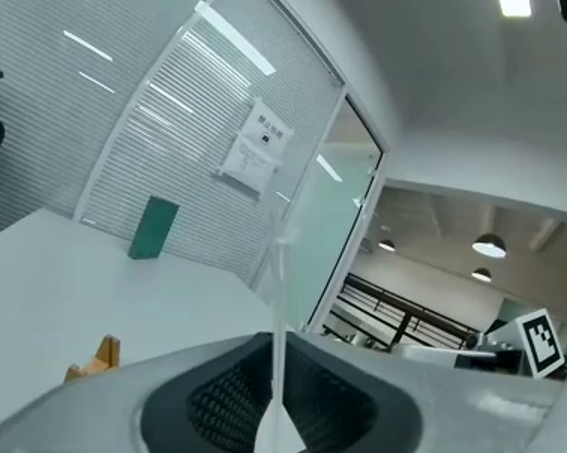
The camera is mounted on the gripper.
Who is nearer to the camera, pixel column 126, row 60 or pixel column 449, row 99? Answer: pixel column 126, row 60
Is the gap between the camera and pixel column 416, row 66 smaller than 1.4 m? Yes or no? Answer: no
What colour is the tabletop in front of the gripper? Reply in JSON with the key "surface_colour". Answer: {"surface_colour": "white"}
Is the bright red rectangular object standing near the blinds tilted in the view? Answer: The rectangular object near the blinds is tilted in the view, but it is green, not red.
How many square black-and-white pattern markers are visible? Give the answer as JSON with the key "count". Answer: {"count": 1}
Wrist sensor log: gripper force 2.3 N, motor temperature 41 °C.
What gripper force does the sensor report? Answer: The sensor reports a gripper force of 2.3 N.
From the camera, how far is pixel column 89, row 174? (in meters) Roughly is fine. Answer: 0.79 m
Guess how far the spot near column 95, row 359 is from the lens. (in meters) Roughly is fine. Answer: 0.27 m
